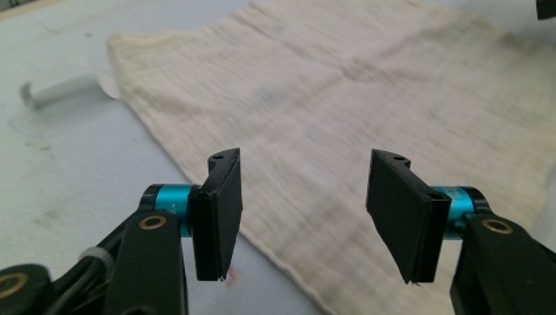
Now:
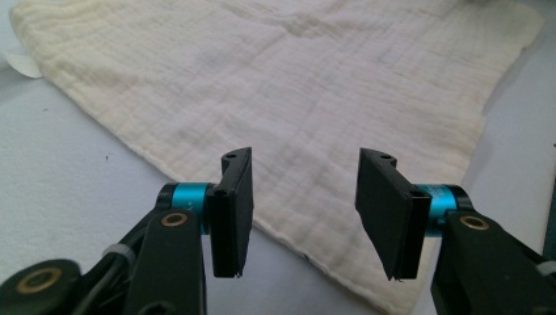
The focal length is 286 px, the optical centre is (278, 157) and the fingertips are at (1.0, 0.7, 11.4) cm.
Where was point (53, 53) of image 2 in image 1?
[132, 79]
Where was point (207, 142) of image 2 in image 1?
[254, 180]
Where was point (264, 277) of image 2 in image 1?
out of view
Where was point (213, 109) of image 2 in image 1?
[263, 148]
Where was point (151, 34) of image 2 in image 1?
[216, 68]
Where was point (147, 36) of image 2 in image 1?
[213, 69]
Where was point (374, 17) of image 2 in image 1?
[429, 68]
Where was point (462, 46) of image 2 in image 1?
[524, 104]
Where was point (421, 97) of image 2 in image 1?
[473, 162]
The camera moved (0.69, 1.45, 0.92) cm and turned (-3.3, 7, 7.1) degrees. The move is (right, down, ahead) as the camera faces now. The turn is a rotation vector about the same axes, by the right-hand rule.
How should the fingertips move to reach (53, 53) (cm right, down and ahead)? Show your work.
Same point in image 1: (132, 79)
Lens distortion: small
With the camera's turn undone = (132, 79) rotated by (3.3, -7, -7.1) degrees = (71, 77)
Disparity in y = 77 − 53 = 24 px
Pixels from centre = 77 − 157 = -80 px
Depth = (focal length × move down − pixels from centre × move ahead) / disparity = (286 × 1.45 − (-80) × 0.92) / 24 = (414.7 − (-73.6)) / 24 = 488.3 / 24 = 20.3 cm
Right of the camera ≈ -16.1 cm
Down from the camera ≈ -7.5 cm
Offset = (right, down, depth) − fingertips = (-16.1, -7.5, 20.3) − (1.0, 0.7, 11.4) = (-17.1, -8.2, 8.9) cm
Between the fingers? no
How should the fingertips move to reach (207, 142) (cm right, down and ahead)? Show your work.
Same point in image 1: (254, 180)
Lens distortion: small
With the camera's turn undone = (254, 180) rotated by (3.3, -7, -7.1) degrees = (221, 169)
Disparity in y = 169 − 142 = 27 px
Pixels from centre = 169 − 157 = 12 px
Depth = (focal length × move down − pixels from centre × move ahead) / disparity = (286 × 1.45 − 12 × 0.92) / 27 = (414.7 − 11.04) / 27 = 403.66 / 27 = 15.0 cm
Right of the camera = (x − centre x) × depth / focal length = (207 − 278) × 15.0 / 286 = -3.7 cm
Down from the camera = (y − centre y) × depth / focal length = (142 − 157) × 15.0 / 286 = -0.8 cm
Offset = (right, down, depth) − fingertips = (-3.7, -0.8, 15.0) − (1.0, 0.7, 11.4) = (-4.7, -1.5, 3.6) cm
Between the fingers? no
